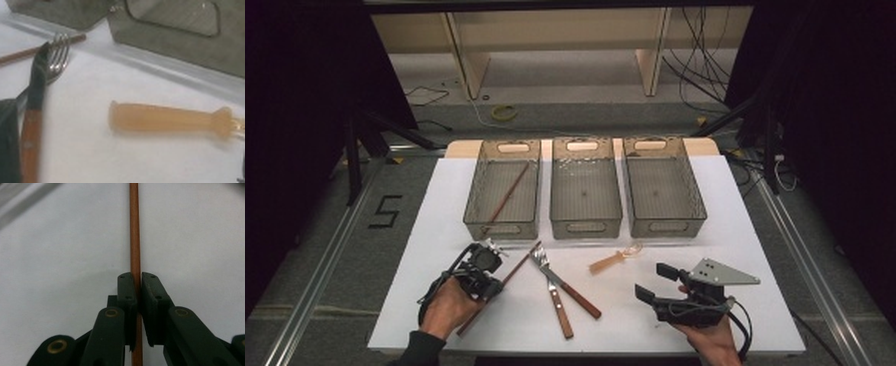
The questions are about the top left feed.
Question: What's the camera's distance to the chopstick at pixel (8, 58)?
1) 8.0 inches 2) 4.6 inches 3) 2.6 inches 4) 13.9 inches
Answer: 4

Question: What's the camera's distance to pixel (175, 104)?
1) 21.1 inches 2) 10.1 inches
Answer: 2

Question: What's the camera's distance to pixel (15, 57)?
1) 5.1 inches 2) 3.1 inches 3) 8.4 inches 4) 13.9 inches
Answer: 4

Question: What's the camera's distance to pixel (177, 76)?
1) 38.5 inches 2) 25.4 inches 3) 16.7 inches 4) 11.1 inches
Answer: 4

